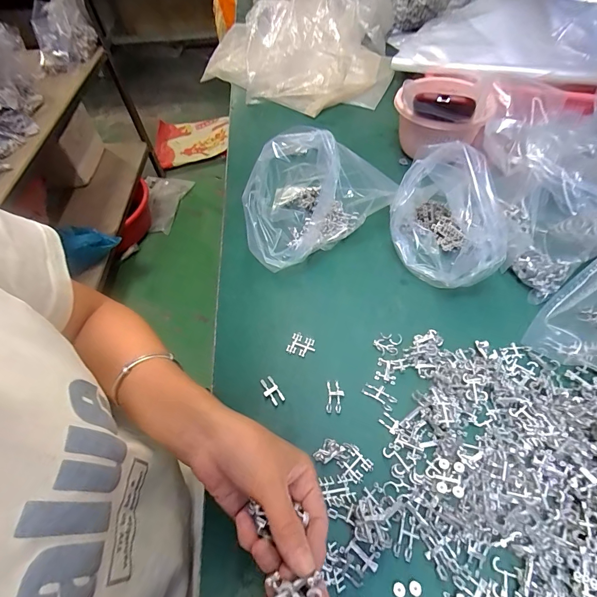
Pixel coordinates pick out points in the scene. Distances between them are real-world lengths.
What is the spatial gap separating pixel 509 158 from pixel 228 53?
0.698 m

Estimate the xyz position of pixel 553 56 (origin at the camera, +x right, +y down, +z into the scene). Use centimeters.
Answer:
(40.0, -37.9, 54.4)

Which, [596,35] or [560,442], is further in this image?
[596,35]

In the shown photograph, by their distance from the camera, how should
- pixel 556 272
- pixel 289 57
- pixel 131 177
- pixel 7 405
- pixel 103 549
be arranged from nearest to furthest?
1. pixel 7 405
2. pixel 103 549
3. pixel 556 272
4. pixel 289 57
5. pixel 131 177

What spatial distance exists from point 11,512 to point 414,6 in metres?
1.127

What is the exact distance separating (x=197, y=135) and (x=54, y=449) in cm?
208.3

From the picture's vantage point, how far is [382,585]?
0.884 feet

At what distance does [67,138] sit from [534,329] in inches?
63.80

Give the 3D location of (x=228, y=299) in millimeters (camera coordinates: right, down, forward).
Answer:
(-88, 1, 436)

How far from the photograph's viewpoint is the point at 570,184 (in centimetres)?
36.3

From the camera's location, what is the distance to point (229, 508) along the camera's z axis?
250mm

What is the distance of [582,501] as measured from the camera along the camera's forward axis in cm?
28.0

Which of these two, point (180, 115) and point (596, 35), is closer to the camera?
point (596, 35)

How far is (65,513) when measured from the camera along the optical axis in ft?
0.596

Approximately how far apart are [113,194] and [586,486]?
5.291 feet

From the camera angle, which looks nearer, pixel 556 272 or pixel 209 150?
pixel 556 272

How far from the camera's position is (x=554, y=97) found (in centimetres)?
53.1

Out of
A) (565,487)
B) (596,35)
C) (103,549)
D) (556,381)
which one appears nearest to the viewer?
(103,549)

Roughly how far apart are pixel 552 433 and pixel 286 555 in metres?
0.259

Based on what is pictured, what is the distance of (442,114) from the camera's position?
1.599 feet

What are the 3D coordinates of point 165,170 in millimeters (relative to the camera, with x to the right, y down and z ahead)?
(-698, -671, 1824)

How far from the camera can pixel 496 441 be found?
0.320 metres

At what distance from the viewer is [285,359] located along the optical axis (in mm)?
390
